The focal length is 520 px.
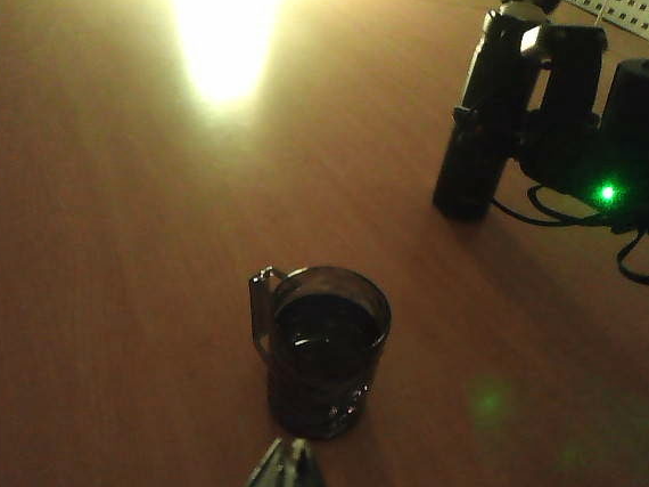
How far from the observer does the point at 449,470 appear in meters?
0.35

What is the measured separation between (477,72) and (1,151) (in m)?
0.50

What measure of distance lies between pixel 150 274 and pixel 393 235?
24.0 centimetres

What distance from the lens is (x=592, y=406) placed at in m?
0.40

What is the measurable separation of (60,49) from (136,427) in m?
0.64

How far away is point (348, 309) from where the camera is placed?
13.64 inches

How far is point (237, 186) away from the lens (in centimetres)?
57.1

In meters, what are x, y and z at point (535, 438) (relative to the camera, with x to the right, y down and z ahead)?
(0.155, 0.143, 0.376)

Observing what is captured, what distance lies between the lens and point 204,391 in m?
0.38

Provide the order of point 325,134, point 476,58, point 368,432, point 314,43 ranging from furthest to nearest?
point 314,43 → point 325,134 → point 476,58 → point 368,432

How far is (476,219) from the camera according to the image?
0.57 meters

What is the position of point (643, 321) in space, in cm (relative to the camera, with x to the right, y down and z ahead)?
(30.3, 7.3, 48.3)

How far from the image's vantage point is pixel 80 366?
382mm

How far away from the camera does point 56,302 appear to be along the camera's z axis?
0.42 metres

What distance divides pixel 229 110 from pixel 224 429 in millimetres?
461

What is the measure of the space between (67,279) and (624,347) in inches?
19.23

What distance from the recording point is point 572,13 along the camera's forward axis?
1.27 meters

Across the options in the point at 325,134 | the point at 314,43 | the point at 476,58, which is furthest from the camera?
the point at 314,43

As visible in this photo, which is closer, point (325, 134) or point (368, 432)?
point (368, 432)

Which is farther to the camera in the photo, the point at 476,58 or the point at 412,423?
the point at 476,58

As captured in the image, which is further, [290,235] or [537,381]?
[290,235]

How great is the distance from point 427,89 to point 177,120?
398 millimetres

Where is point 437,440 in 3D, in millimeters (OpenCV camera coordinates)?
(81, 141, 366)
